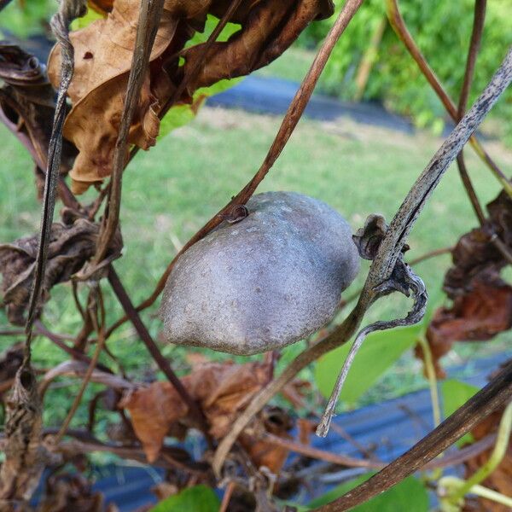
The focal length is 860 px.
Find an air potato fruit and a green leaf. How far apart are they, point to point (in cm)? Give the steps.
Air potato fruit: pixel (260, 277), depth ≈ 28.2 cm
Green leaf: pixel (385, 500), depth ≈ 39.7 cm
Difference across the image ≈ 12.1 cm
Depth difference = 39.7 - 28.2 = 11.5 cm
Distance = sqrt(difference across the image^2 + depth difference^2) = sqrt(12.1^2 + 11.5^2) = 16.7 cm
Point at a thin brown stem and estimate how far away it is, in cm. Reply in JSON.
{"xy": [86, 375], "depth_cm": 40.2}
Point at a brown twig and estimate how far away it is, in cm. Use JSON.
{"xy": [154, 349], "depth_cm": 37.8}
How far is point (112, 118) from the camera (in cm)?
31.7
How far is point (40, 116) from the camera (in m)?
0.344
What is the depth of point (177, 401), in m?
0.425
